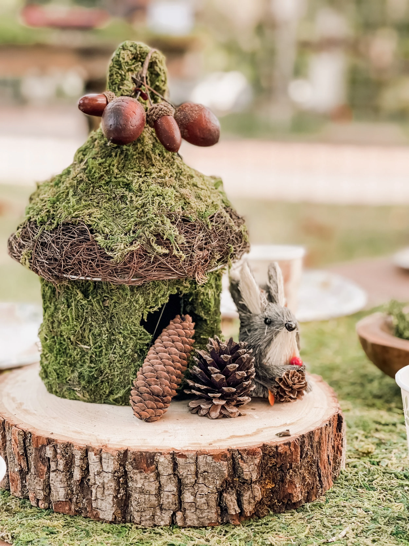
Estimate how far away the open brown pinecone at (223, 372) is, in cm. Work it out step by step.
Opposite edges: (214, 335), (214, 419)
Physical size ≈ 7.2 cm
Size in the image = 419 - 335 = 84 px
Focal length ≈ 950 px
Depth = focal length · physical size / size in the image = 950 · 7.2 / 84 = 81.4 cm
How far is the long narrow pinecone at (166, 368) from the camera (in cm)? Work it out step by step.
Opposite edges: (188, 314), (144, 421)
Physical size ≈ 9.9 cm
Size in the image = √((188 - 144)² + (421 - 314)²) = 116 px
Depth = focal length · physical size / size in the image = 950 · 9.9 / 116 = 81.1 cm
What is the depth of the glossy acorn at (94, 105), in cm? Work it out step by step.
Opposite edges: (78, 103), (108, 103)
Physical size ≈ 2.6 cm
Size in the image = 108 - 78 = 30 px
Depth = focal length · physical size / size in the image = 950 · 2.6 / 30 = 82.3 cm
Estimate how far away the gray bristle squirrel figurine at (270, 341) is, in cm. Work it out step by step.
Opposite edges: (245, 261), (271, 404)
Physical size ≈ 13.0 cm
Size in the image = √((271 - 245)² + (404 - 261)²) = 145 px
Depth = focal length · physical size / size in the image = 950 · 13.0 / 145 = 85.2 cm
